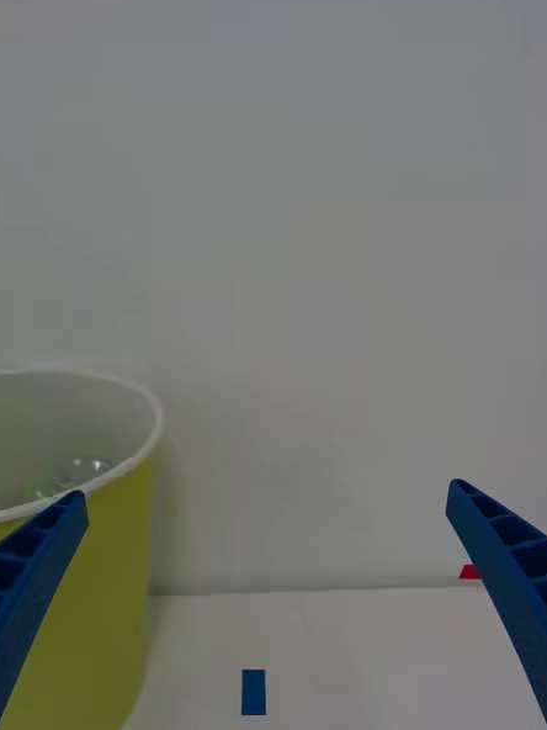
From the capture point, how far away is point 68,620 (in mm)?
265

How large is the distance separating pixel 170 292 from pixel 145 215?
5.9cm

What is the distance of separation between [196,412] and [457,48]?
0.33 meters

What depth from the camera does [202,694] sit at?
376 mm

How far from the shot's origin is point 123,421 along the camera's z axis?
1.211ft

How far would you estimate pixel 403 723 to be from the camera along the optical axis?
1.192 ft

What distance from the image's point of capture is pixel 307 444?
42.5 cm

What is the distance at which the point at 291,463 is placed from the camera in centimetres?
43.1

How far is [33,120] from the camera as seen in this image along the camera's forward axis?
0.32 metres

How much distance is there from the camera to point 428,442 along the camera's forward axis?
0.43 meters

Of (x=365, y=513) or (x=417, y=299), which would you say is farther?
(x=365, y=513)

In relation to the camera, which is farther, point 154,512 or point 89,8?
point 154,512

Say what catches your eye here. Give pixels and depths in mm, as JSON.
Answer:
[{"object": "light green bin", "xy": [91, 607], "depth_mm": 276}, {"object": "PET bottle", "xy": [63, 475], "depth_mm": 400}]

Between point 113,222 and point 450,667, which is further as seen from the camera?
point 450,667

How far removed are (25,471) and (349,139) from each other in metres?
0.36

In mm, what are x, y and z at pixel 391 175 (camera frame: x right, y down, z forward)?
(85, -138, 351)

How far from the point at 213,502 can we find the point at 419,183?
0.32 metres

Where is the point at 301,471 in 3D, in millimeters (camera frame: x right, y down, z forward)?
(25, 95, 435)
